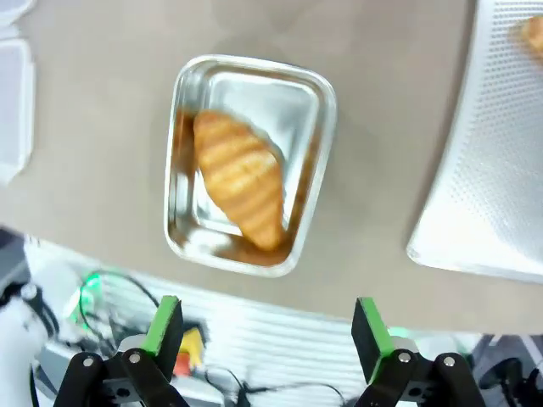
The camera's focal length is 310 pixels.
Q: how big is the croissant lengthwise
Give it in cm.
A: Looks like 12.8 centimeters.
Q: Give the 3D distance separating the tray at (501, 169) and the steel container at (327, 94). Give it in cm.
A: roughly 22.3 centimeters
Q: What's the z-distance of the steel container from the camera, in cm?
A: I'd say 21.0 centimeters.
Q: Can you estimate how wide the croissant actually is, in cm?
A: Just about 7.2 centimeters.
